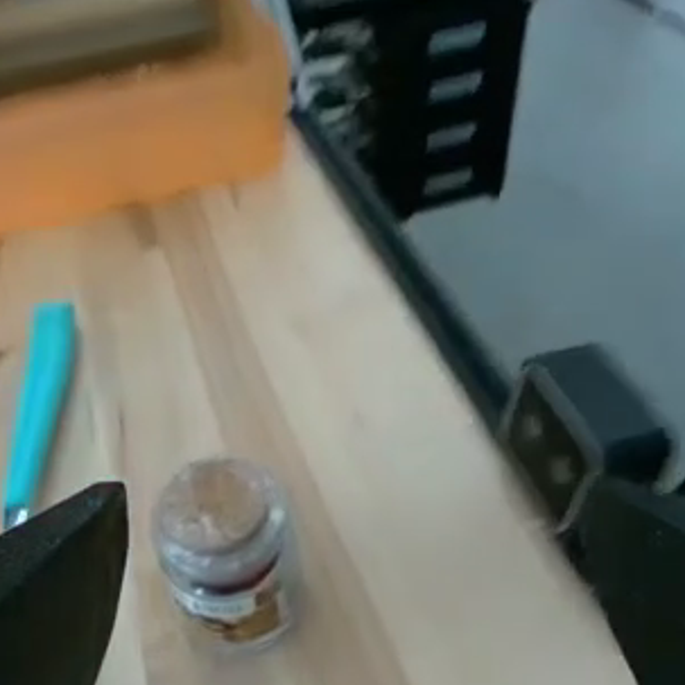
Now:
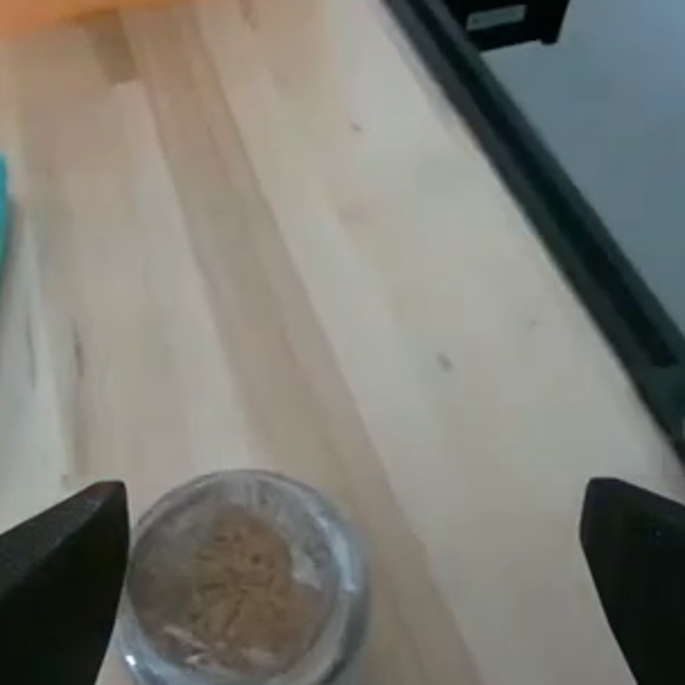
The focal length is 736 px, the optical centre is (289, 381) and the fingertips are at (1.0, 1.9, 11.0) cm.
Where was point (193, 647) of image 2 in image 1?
[187, 531]
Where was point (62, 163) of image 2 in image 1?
[109, 305]
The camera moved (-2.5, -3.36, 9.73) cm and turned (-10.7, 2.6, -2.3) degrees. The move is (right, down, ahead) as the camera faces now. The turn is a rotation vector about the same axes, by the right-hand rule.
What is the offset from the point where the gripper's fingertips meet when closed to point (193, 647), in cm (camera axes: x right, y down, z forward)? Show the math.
Same point in image 1: (187, 531)
Lens distortion: small
Corrected for the turn = (187, 531) rotated by (10.7, -2.6, 2.3) degrees = (152, 387)
Shift in y = 387 - 647 = -260 px
Pixels from centre = 387 - 381 = 6 px
Depth = (focal length * move down - pixels from centre * move ahead) / shift = (736 * (-3.36) - 6 * 9.73) / (-260) = (-2472.96 - 58.38) / (-260) = -2531.34 / (-260) = 9.7 cm
Right of the camera = (x - centre x) * depth / focal length = (193 - 289) * 9.7 / 736 = -1.3 cm
Down from the camera = (y - centre y) * depth / focal length = (647 - 381) * 9.7 / 736 = 3.5 cm
Offset = (right, down, depth) - fingertips = (-1.3, 3.5, 9.7) - (1.0, 1.9, 11.0) = (-2.3, 1.6, -1.3) cm
Between the fingers? maybe
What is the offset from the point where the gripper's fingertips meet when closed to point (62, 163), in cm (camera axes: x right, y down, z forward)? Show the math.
Same point in image 1: (109, 305)
Lens distortion: small, but the shift is too small to rely on once the turn is undone
Estimated depth ~ 23.0 cm
Right of the camera = (x - centre x) * depth / focal length = (62 - 289) * 23.0 / 736 = -7.1 cm
Down from the camera = (y - centre y) * depth / focal length = (163 - 381) * 23.0 / 736 = -6.8 cm
Offset = (right, down, depth) - fingertips = (-7.1, -6.8, 23.0) - (1.0, 1.9, 11.0) = (-8.1, -8.7, 12.0) cm
Between the fingers? no
